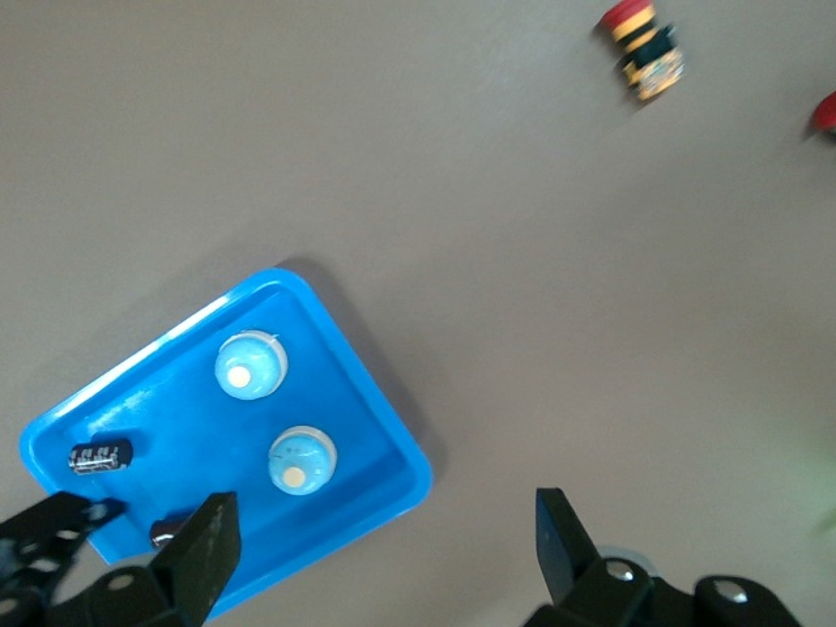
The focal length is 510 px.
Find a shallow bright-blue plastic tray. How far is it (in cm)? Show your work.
Pixel: (201, 440)
Edges: (149, 346), (298, 570)
Size in the image = √((298 − 149)² + (570 − 346)²) = 269 px
Real size ≈ 25.5 cm
Distance from the camera = focal length × real size / size in the image = 510 × 25.5 / 269 = 48.3 cm
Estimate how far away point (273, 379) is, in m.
0.46
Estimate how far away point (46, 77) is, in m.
0.44
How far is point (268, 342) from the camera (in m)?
0.46
